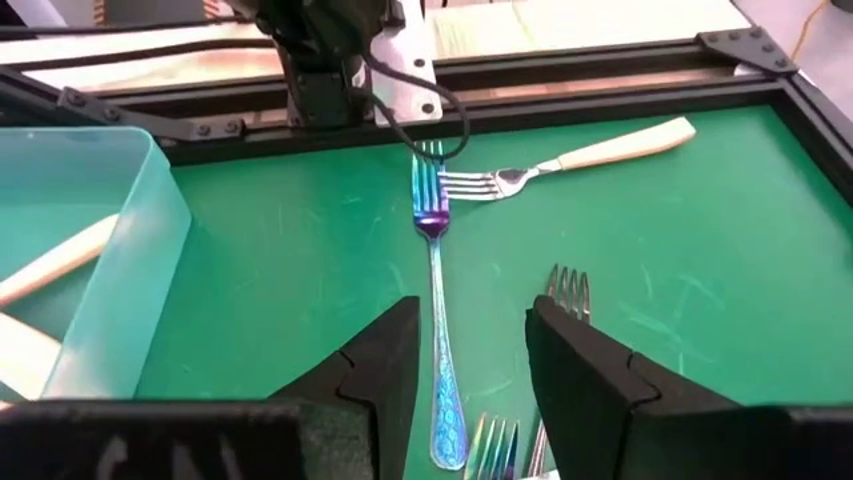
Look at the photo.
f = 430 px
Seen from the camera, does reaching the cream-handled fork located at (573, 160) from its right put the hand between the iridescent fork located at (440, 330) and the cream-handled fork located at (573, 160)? no
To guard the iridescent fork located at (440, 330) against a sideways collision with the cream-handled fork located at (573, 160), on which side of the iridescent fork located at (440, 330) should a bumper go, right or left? right
